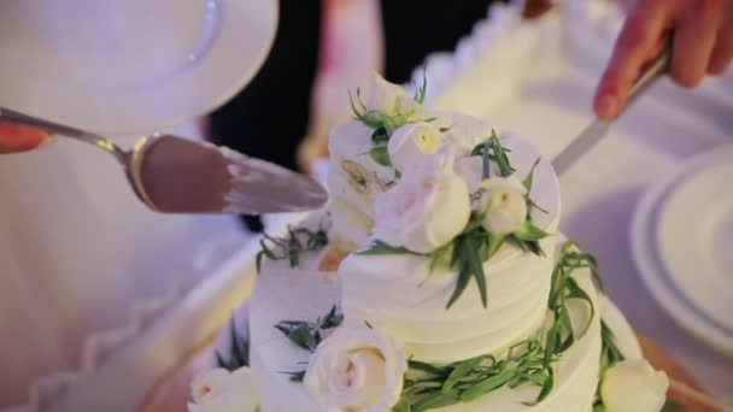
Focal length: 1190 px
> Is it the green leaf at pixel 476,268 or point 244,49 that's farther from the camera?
Looks like point 244,49.
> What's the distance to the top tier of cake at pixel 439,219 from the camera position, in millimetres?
That's 645 mm.
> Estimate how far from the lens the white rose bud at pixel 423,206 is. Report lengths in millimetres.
Close to 642 mm.
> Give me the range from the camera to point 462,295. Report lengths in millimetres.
Its depth is about 683 mm.
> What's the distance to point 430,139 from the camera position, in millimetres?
Somewhere near 697 mm.
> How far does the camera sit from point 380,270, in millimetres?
678 mm, roughly.
